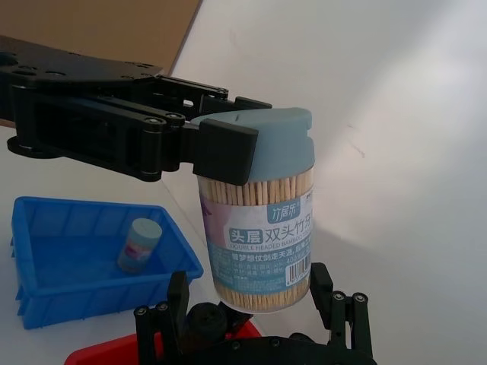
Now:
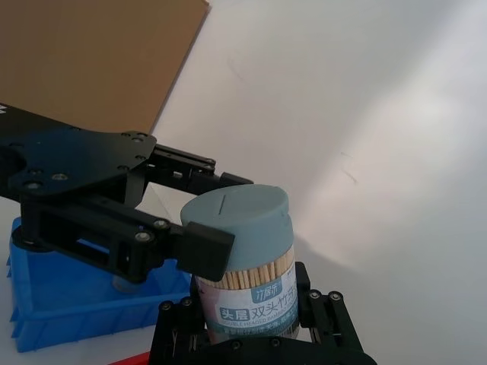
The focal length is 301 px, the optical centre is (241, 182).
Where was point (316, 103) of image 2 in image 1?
[322, 74]
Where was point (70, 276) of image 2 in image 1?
[74, 256]
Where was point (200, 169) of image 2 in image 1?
moved
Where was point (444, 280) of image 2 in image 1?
[457, 251]
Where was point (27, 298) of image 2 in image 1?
[30, 275]
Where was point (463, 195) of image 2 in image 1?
[477, 163]
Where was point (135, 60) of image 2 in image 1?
[133, 38]
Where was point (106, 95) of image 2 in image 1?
hidden
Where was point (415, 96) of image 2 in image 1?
[426, 61]
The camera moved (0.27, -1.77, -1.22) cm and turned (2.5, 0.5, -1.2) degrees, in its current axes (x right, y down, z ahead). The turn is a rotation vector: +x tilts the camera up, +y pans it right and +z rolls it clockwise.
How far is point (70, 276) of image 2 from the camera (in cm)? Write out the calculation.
Same point in image 1: (74, 256)
Lens distortion: small
Corrected for the turn = (74, 256) rotated by (-2.5, -0.5, 1.2) degrees = (67, 267)
Disparity in y = 267 − 276 = -9 px, too small to triangulate
Depth by eye ≈ 46.8 cm
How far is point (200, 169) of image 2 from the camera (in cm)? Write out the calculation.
Same point in image 1: it moved, so can't triangulate
Depth by eye ≈ 17.9 cm
